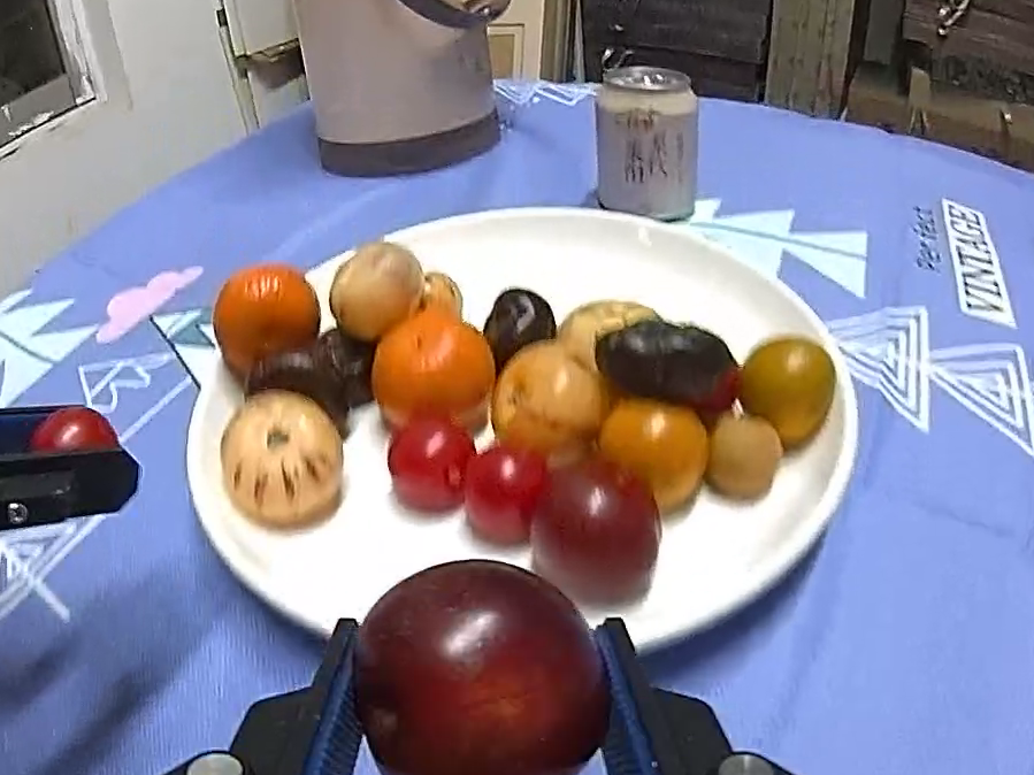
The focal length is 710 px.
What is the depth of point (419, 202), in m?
0.468
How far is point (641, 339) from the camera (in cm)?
22.1
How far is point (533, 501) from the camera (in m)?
0.225
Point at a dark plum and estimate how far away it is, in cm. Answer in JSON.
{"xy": [483, 690], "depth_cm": 9.2}
